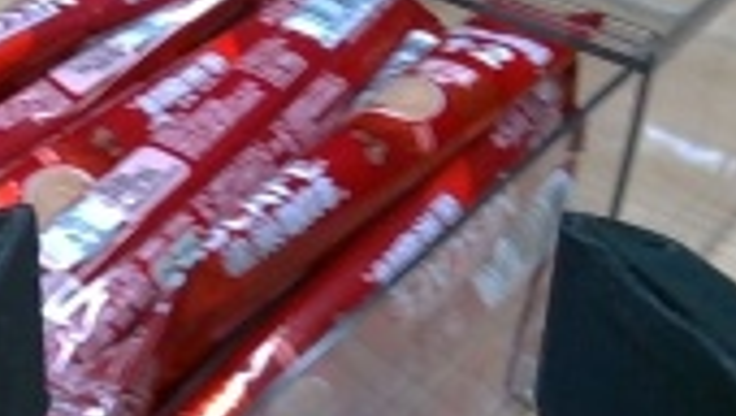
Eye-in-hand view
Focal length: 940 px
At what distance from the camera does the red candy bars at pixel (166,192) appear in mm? 156 millimeters
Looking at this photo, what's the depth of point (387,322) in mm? 156 millimeters
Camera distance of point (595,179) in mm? 193 millimeters
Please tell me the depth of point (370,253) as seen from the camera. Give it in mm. 157 millimeters
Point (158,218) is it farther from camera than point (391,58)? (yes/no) no
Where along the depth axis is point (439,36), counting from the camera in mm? 203 millimeters
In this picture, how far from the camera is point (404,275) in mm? 156 millimeters
